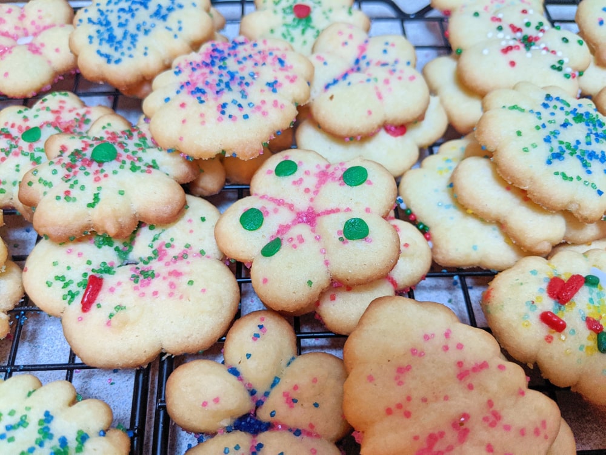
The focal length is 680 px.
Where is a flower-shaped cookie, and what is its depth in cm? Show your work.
Location: (137, 289)
Opposite edges: (32, 299), (234, 279)
Apparent span = √((234 - 32)² + (299 - 279)²) = 203 px
True span ≈ 4.5 cm
Depth = focal length × true span / apparent span = 680 × 4.5 / 203 = 15.1 cm
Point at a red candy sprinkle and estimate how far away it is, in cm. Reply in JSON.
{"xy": [91, 292], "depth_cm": 14.8}
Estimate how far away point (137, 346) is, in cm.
14.5
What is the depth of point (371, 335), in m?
0.137
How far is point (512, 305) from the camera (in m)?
0.149
